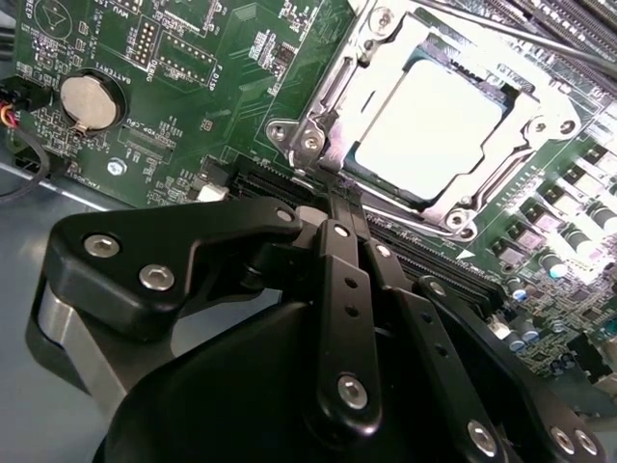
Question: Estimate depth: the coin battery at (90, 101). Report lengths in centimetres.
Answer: Its depth is about 13.8 cm.

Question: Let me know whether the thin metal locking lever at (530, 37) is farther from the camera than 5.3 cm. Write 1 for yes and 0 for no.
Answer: 1

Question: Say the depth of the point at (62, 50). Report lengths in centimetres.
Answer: The point at (62, 50) sits about 13.5 cm away.

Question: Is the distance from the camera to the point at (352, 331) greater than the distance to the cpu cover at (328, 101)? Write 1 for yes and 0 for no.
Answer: 0

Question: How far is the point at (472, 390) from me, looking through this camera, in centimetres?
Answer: The point at (472, 390) sits about 7.5 cm away.

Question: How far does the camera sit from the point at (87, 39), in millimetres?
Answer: It's roughly 132 mm from the lens.

